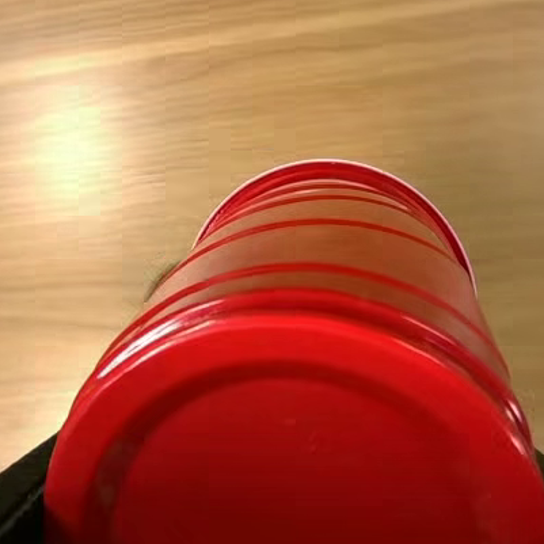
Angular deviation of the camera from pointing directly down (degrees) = 9 degrees
